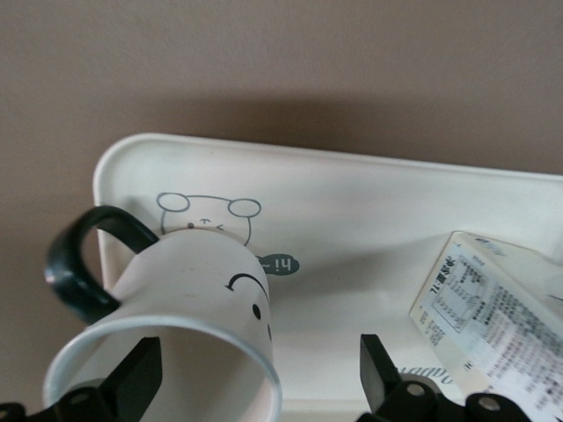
> Which sits in front relative to the camera, the cup at (190, 290) or the rabbit drawing at (210, 213)?
The cup, by the look of it.
> Which sits in front relative to the camera, the spot at (53, 87) or the spot at (183, 333)?
The spot at (53, 87), by the look of it.
> Which sits in front relative to the camera, the spot at (91, 392) or the tray at (352, 189)?
The spot at (91, 392), by the look of it.
> Which sits in front relative to the camera, the spot at (128, 311) or the spot at (141, 206)?
The spot at (128, 311), by the look of it.
> Say how far the rabbit drawing at (210, 213) is from the cup at (190, 290).
Around 66 mm, point to point.
> Please report the distance between the lens and the spot at (40, 126).
Looks like 180 mm.
> Checking: how far is the spot at (409, 119) from my camera right now?
Depth: 194 mm.
